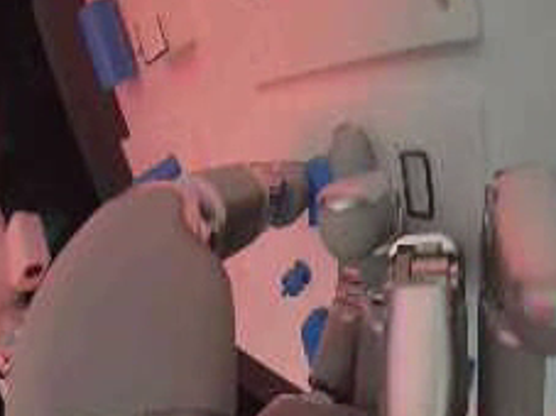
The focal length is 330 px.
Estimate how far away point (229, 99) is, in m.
0.176
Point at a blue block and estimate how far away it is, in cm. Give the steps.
Pixel: (104, 30)
Endpoints: (93, 0), (120, 81)
Size in the image = √((120 − 93)² + (81 − 0)²) = 85 px
Actual size ≈ 5.7 cm
Depth = focal length × actual size / size in the image = 330 × 5.7 / 85 = 22.1 cm
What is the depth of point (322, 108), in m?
0.137
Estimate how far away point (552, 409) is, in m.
0.118
